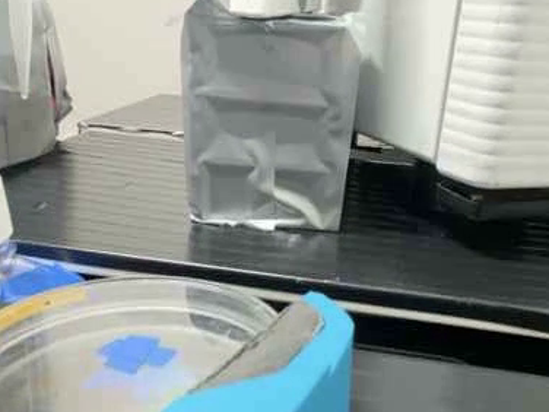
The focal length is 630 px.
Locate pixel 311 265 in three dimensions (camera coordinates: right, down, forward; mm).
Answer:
(19, 30, 320)

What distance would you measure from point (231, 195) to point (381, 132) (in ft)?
0.354

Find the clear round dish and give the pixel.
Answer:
(64,395)

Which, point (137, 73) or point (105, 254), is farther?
point (137, 73)

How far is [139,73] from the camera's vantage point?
0.912 metres

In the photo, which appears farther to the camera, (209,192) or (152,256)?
(209,192)

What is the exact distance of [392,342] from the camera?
0.970 ft

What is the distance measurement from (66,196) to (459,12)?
0.842ft

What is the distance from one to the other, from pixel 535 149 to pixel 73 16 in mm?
765

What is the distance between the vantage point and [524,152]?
31.3cm

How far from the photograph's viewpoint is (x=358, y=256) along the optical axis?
331mm

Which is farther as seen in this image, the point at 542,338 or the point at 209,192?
the point at 209,192

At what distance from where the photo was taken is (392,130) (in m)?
0.390

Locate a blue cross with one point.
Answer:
[136,355]

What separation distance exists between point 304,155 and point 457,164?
0.083 m

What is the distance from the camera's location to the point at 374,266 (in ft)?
1.048

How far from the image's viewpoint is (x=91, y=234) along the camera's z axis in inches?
13.93

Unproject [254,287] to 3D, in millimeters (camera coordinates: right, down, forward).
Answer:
(-10, 40, 312)

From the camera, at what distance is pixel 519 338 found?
0.920 ft
